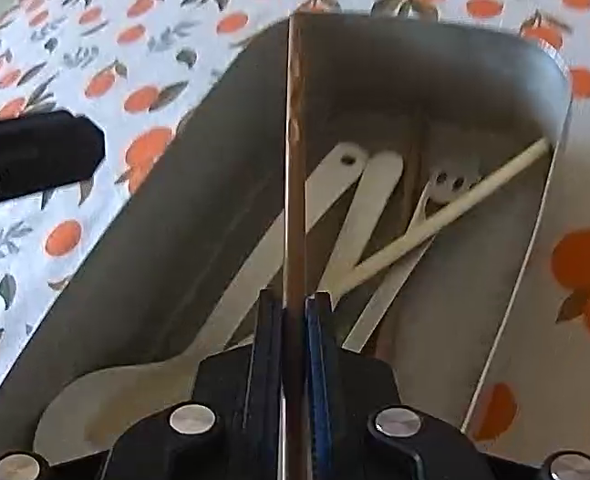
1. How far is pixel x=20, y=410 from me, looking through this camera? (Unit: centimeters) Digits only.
15.5
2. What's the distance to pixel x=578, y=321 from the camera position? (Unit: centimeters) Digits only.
16.9
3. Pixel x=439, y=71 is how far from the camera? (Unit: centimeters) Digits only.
20.4
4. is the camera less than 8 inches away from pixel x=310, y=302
yes
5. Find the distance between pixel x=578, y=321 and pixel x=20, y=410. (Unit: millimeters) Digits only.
181
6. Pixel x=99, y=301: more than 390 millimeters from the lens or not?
no
